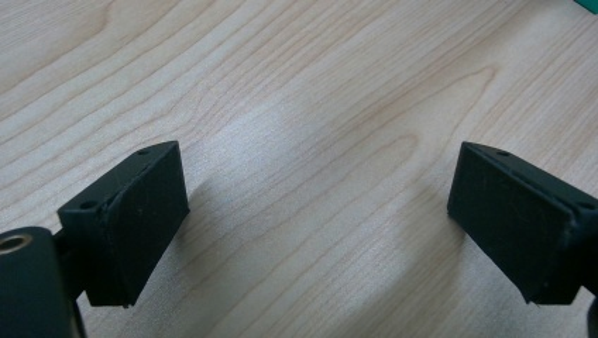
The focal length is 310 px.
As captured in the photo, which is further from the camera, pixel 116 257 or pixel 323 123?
pixel 323 123

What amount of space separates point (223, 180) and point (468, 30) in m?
0.12

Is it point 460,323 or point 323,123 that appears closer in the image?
point 460,323

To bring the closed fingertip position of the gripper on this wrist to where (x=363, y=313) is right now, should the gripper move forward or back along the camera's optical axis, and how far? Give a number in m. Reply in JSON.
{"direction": "back", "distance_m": 0.021}

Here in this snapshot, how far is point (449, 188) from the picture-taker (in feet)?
0.34

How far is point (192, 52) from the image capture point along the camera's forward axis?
0.12m

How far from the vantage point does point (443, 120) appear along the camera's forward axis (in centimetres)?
11.2

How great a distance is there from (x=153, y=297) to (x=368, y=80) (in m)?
0.10

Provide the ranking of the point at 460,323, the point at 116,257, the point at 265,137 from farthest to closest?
1. the point at 265,137
2. the point at 460,323
3. the point at 116,257

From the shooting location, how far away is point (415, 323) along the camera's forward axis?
0.09 m

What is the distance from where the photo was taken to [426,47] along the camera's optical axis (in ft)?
0.41

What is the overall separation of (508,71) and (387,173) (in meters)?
0.07

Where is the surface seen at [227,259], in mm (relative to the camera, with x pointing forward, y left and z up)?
(93, 21, -27)

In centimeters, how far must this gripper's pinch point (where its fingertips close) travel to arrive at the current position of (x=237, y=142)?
2.7

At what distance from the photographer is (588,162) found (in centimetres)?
10.6

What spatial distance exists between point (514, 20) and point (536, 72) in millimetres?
28

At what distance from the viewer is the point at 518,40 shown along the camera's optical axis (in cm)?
12.8

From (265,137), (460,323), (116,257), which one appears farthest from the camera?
(265,137)

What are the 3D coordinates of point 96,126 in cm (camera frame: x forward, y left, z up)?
(11.0, 7.3, 1.6)

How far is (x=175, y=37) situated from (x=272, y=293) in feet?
0.35

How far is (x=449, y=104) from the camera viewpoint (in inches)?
4.52

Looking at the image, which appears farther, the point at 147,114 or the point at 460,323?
the point at 147,114

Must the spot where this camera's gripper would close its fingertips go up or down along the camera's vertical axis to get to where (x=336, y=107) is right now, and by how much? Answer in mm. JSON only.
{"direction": "up", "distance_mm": 18}

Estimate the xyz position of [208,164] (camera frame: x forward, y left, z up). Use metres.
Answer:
(0.105, 0.031, 0.002)

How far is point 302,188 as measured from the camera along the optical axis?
0.10m

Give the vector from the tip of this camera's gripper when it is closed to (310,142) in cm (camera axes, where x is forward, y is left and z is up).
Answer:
(0.0, 0.0, 0.5)

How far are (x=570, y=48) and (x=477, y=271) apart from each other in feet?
0.35
